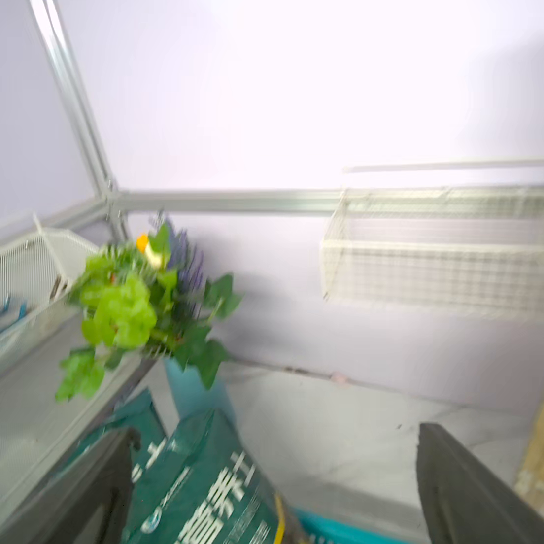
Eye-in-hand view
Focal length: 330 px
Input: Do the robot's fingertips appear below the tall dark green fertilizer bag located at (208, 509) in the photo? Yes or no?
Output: No
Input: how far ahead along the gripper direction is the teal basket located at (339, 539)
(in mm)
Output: ~148mm
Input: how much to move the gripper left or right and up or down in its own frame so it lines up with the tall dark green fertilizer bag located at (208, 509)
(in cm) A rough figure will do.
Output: Left: 6cm, down: 25cm
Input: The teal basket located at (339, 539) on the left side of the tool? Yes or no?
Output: No
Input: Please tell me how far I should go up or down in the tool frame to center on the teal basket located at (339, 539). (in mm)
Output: Down: 369mm
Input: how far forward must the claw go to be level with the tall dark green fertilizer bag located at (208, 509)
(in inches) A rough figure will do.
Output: ~5in
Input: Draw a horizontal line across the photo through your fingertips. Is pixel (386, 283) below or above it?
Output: Above
